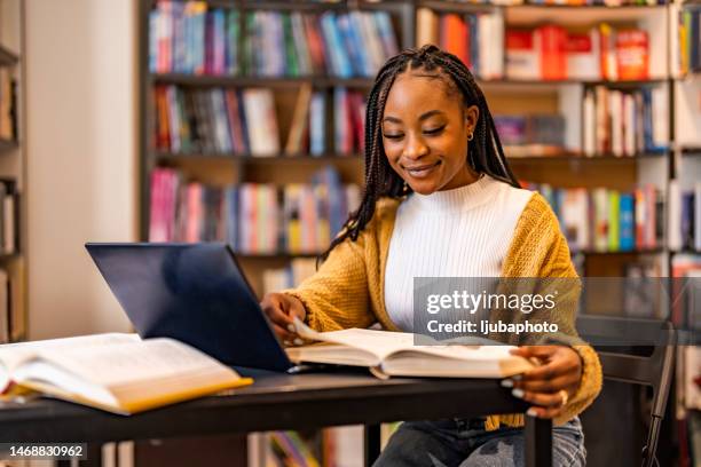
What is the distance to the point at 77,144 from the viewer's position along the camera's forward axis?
288 centimetres

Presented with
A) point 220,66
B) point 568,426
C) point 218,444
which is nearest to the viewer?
point 568,426

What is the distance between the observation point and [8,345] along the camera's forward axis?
1082mm

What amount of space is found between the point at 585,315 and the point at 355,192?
5.40 feet

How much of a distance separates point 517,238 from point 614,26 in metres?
2.57

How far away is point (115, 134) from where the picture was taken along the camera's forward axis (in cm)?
292

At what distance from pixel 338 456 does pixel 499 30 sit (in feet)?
5.89

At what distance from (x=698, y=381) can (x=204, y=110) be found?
217 cm

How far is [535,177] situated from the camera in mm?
3486

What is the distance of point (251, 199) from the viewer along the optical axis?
3.07 m

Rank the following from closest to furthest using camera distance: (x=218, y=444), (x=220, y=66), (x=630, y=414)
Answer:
(x=630, y=414)
(x=218, y=444)
(x=220, y=66)

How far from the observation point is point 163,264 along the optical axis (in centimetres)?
93

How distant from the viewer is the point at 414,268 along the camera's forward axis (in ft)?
4.58

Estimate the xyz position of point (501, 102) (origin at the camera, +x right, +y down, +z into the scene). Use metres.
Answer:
(0.66, -0.58, 3.49)

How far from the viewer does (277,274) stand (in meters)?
3.12

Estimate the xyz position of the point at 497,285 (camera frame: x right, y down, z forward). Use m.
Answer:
(0.24, 0.09, 1.30)

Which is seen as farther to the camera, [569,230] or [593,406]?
[569,230]

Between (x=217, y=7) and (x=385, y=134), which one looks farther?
(x=217, y=7)

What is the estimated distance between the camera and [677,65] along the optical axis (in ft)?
10.6

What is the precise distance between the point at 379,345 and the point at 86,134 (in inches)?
87.3

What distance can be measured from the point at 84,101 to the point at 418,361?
7.58 ft

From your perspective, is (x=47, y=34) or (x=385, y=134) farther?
(x=47, y=34)

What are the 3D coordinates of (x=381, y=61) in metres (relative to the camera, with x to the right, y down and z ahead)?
(0.12, -0.68, 3.12)
